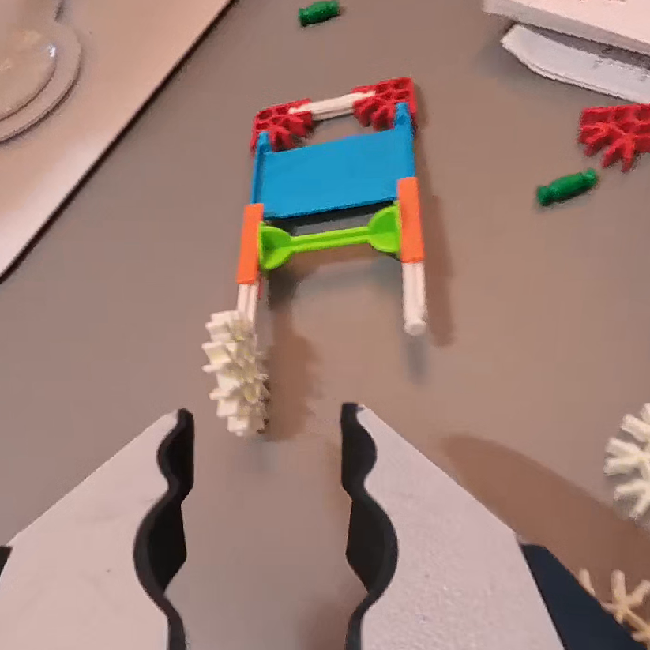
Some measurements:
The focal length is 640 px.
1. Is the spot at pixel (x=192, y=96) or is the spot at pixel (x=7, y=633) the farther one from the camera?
The spot at pixel (x=192, y=96)
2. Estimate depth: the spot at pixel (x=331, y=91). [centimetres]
29.4cm
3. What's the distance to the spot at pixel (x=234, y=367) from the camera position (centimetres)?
18.8cm
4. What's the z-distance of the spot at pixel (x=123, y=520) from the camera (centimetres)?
9.1cm
